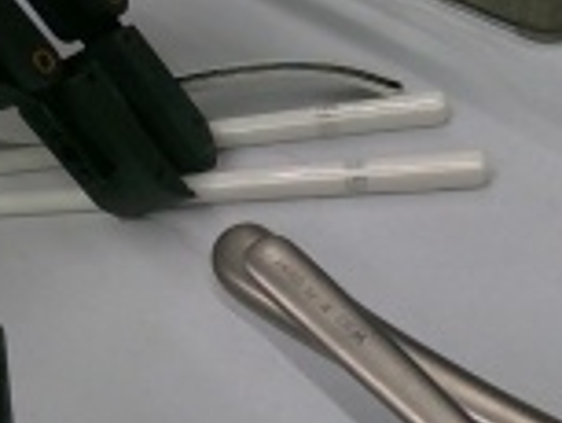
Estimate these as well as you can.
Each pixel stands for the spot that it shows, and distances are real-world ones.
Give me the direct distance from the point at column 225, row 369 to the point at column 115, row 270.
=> about 4.3 centimetres
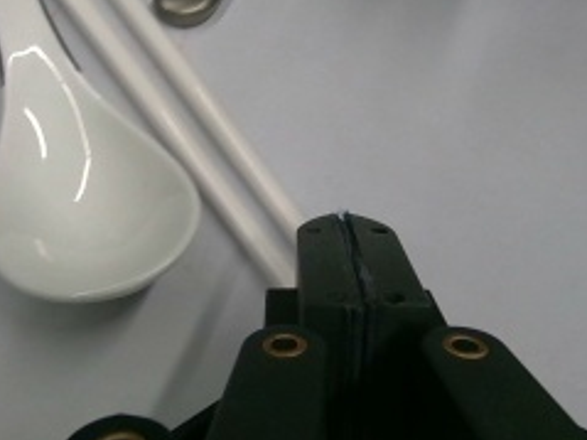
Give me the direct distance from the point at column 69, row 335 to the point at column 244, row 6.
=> about 11.8 centimetres
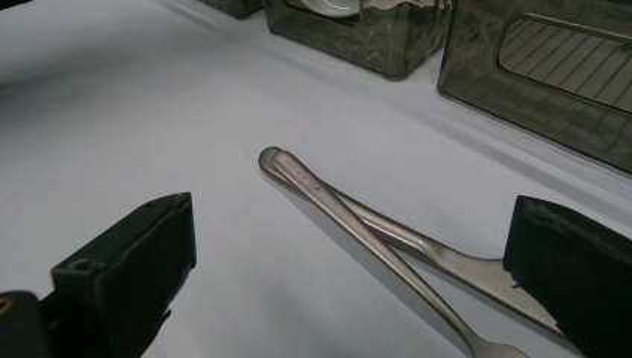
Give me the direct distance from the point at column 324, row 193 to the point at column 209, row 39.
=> about 22.4 centimetres
